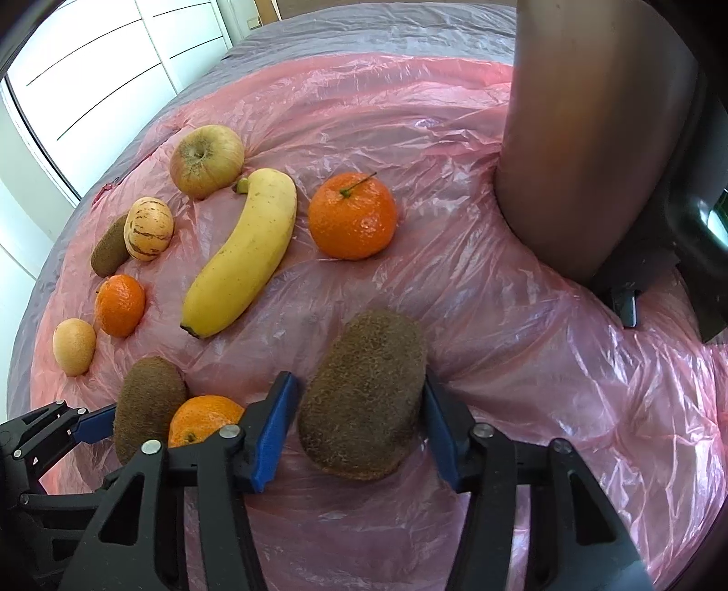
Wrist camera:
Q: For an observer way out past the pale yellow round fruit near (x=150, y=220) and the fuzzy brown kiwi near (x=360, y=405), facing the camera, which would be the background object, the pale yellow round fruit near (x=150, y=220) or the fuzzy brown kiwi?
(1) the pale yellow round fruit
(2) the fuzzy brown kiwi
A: 2
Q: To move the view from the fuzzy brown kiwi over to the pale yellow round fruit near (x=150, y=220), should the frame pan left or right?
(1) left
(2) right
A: 1
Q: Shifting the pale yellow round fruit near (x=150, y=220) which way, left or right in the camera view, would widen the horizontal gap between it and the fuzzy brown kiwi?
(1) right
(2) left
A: 2
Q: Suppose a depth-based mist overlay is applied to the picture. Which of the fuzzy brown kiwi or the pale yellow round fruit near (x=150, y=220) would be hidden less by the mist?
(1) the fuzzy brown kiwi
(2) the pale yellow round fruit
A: 1
